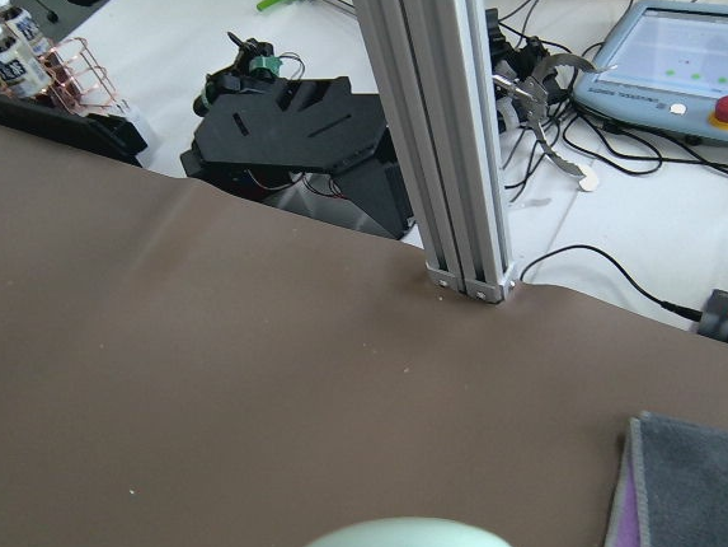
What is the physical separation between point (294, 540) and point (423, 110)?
0.302m

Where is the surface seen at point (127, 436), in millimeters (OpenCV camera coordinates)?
(-202, 140, 499)

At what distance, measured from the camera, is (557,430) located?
0.407 metres

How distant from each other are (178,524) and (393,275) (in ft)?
0.869

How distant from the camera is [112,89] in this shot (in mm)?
1071

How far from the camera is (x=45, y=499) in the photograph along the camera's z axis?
48.3 centimetres

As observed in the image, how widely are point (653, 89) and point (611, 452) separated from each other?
0.471 metres

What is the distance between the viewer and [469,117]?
0.338 meters

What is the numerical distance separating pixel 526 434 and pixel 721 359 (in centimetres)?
14.2

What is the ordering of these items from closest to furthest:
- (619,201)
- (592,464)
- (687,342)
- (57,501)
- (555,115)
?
(592,464)
(687,342)
(57,501)
(619,201)
(555,115)

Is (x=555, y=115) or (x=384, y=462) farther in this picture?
(x=555, y=115)

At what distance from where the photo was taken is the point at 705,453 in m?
0.364

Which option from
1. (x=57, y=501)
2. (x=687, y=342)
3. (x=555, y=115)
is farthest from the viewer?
(x=555, y=115)

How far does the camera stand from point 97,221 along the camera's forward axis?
27.36 inches

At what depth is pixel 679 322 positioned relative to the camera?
52.8 cm

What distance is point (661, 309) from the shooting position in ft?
1.783

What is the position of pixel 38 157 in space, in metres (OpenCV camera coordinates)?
(-0.459, -0.164, 0.823)

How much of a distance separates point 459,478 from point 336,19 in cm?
86.6

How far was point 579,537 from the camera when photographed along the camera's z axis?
14.35 inches

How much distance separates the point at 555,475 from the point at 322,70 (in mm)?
750

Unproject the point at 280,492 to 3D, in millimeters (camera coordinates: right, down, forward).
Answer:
(-62, 162, 433)

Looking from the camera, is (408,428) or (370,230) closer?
(408,428)

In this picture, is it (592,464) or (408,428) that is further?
(408,428)
